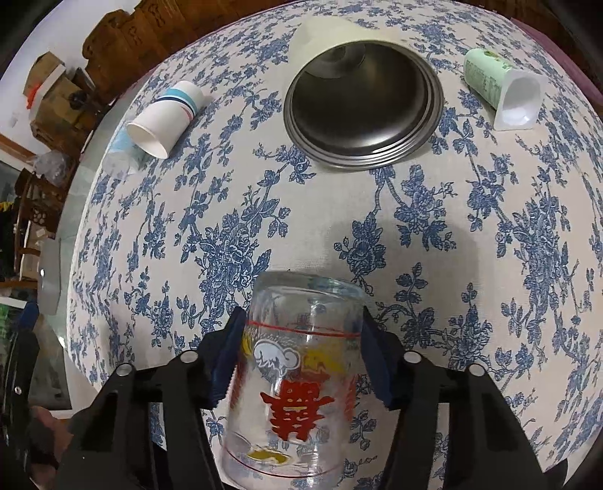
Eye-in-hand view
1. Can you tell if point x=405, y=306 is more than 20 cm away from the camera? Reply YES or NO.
NO.
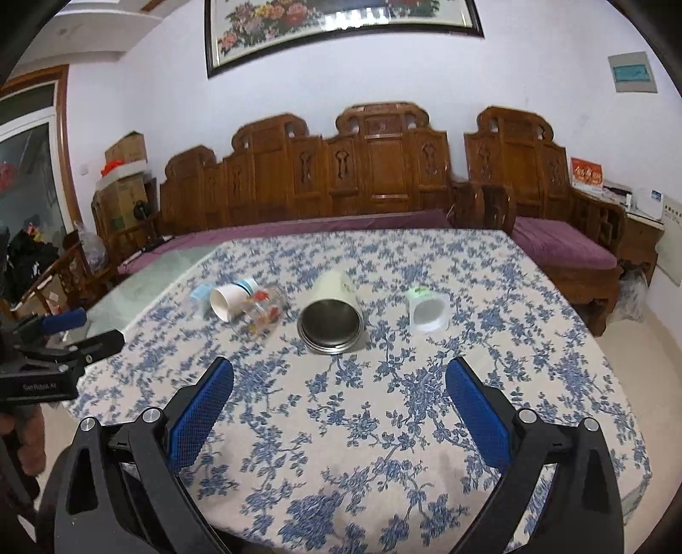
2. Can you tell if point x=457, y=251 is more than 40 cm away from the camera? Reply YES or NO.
YES.
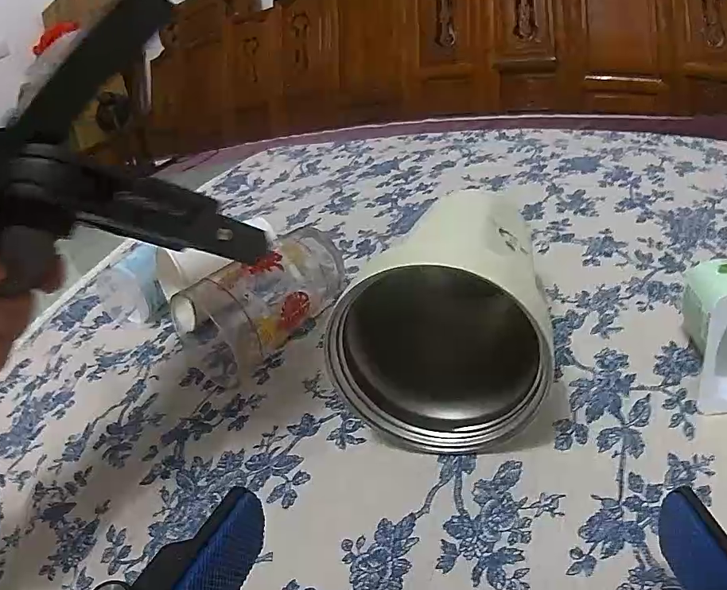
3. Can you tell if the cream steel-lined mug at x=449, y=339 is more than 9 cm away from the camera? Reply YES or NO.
YES.
